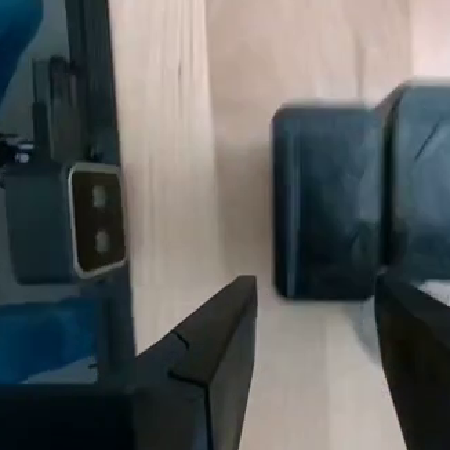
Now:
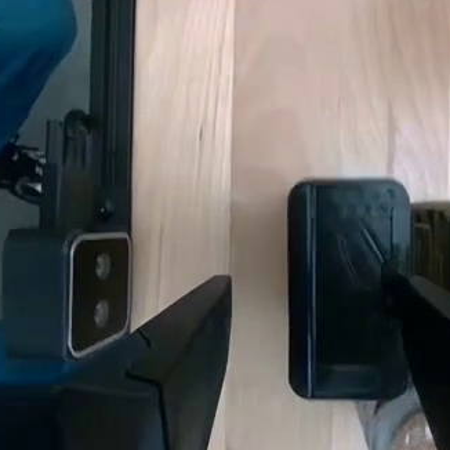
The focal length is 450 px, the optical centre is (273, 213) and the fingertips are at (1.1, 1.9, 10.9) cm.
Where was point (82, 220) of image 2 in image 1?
[74, 157]
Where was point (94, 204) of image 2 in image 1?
[84, 146]
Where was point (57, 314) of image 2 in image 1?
[61, 238]
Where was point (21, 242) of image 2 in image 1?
[20, 176]
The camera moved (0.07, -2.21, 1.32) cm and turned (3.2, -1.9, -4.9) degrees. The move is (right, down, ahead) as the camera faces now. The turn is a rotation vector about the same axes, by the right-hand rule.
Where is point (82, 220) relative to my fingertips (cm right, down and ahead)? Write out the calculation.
In image 1: (74, 157)
Lens distortion: small
Without the rotation = (74, 157) rotated by (-3.2, 1.9, 4.9) degrees = (97, 167)
Disparity in y = 167 − 220 = -53 px
Pixels from centre = 167 − 213 = -46 px
Depth = (focal length × move down − pixels from centre × move ahead) / disparity = (450 × (-2.21) − (-46) × 1.32) / (-53) = (-994.5 − (-60.72)) / (-53) = -933.78 / (-53) = 17.6 cm
Right of the camera = (x − centre x) × depth / focal length = (82 − 273) × 17.6 / 450 = -7.5 cm
Down from the camera = (y − centre y) × depth / focal length = (220 − 213) × 17.6 / 450 = 0.3 cm
Offset = (right, down, depth) − fingertips = (-7.5, 0.3, 17.6) − (1.1, 1.9, 10.9) = (-8.6, -1.6, 6.7) cm
If I closed now, would that point be between the fingertips? no
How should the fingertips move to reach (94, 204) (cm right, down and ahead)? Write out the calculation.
In image 1: (84, 146)
Lens distortion: small
Without the rotation = (84, 146) rotated by (-3.2, 1.9, 4.9) degrees = (108, 157)
Disparity in y = 157 − 204 = -47 px
Pixels from centre = 157 − 213 = -56 px
Depth = (focal length × move down − pixels from centre × move ahead) / disparity = (450 × (-2.21) − (-56) × 1.32) / (-47) = (-994.5 − (-73.92)) / (-47) = -920.58 / (-47) = 19.6 cm
Right of the camera = (x − centre x) × depth / focal length = (94 − 273) × 19.6 / 450 = -7.8 cm
Down from the camera = (y − centre y) × depth / focal length = (204 − 213) × 19.6 / 450 = -0.4 cm
Offset = (right, down, depth) − fingertips = (-7.8, -0.4, 19.6) − (1.1, 1.9, 10.9) = (-8.9, -2.3, 8.7) cm
If I closed now, would that point be between the fingertips? no
